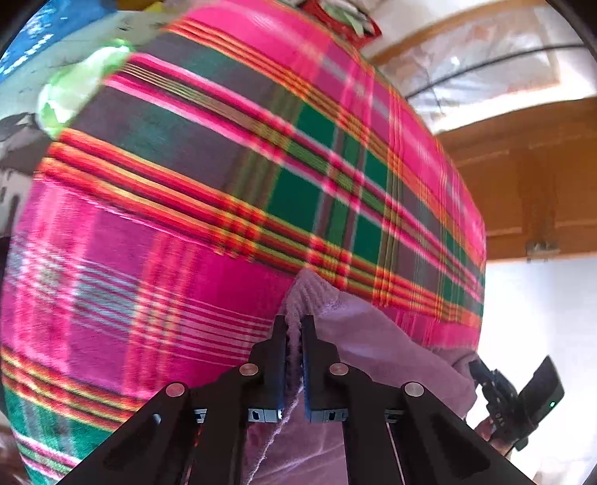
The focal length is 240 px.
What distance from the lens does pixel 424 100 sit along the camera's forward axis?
1266mm

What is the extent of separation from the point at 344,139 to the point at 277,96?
8.8 cm

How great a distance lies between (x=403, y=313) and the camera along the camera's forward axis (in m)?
0.270

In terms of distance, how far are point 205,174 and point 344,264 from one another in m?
0.142

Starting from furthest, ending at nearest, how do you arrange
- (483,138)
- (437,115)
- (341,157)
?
(437,115), (483,138), (341,157)

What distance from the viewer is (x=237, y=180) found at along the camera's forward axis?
6.66 inches

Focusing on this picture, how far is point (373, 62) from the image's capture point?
937 millimetres

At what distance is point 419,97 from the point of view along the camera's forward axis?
1.261m

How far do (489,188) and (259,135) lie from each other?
134.4 cm

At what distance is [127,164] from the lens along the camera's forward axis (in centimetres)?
12.3

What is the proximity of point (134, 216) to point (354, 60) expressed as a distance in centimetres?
38.1

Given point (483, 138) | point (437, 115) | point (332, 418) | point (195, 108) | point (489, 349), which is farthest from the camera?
point (437, 115)

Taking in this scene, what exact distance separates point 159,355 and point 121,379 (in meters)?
0.034

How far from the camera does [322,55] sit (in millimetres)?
255

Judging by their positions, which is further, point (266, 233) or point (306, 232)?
point (306, 232)

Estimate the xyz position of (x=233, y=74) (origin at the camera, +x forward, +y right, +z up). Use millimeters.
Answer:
(175, -59, 155)

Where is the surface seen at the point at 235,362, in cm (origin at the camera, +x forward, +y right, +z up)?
(14.8, -4.4, -8.2)

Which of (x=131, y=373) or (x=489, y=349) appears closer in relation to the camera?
(x=131, y=373)

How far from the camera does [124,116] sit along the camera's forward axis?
0.121m

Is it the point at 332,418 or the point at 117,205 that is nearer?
the point at 332,418

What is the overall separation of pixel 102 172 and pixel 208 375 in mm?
153

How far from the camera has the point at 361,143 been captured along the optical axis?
26.3cm

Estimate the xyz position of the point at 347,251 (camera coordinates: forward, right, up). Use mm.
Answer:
(224, 46, -8)
